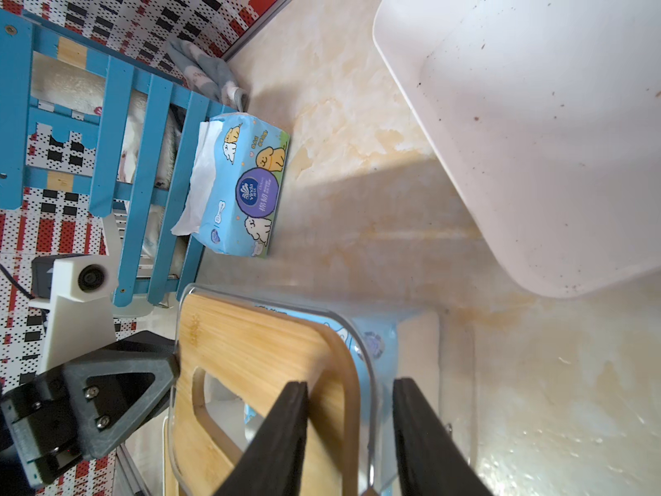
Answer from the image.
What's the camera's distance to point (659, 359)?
0.113 m

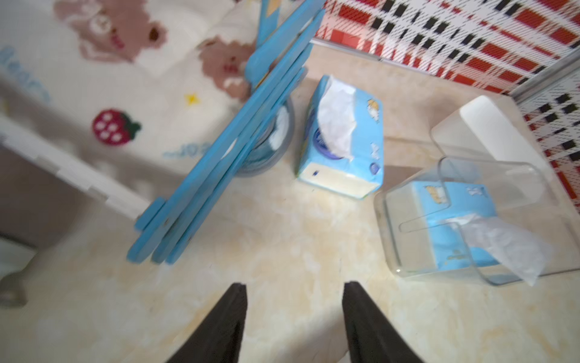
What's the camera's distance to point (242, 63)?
0.187 m

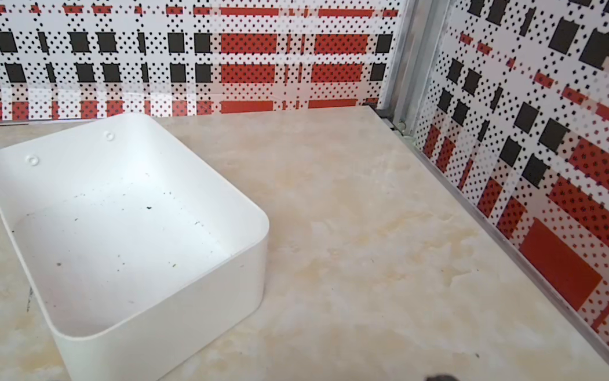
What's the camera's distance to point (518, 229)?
0.409 m

